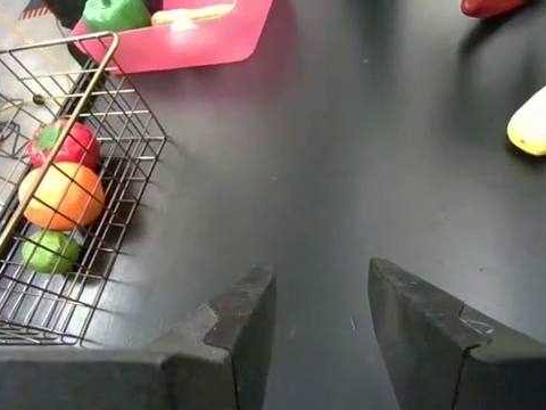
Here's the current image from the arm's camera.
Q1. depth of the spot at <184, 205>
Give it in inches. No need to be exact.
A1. 15

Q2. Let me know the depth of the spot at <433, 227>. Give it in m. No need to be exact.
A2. 0.28

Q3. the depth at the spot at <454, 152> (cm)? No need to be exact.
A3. 30

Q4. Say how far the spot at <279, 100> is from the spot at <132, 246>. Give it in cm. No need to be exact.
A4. 22

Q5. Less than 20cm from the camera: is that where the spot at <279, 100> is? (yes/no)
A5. no

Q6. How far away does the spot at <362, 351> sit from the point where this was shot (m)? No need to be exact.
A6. 0.25

